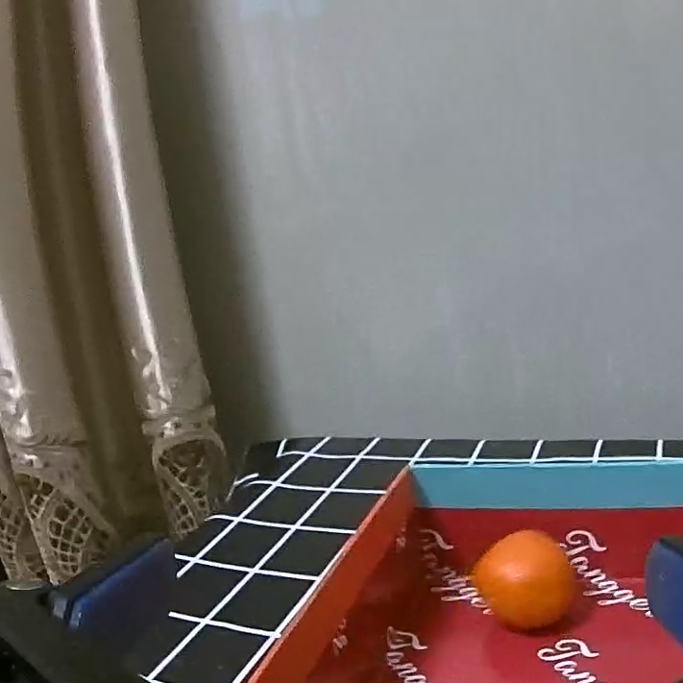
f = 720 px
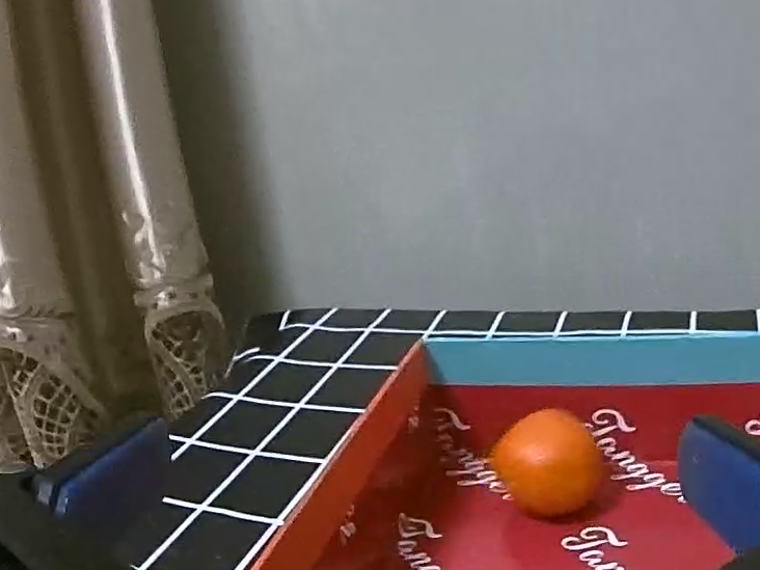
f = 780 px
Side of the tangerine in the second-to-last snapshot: right.
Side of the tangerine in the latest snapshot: right.
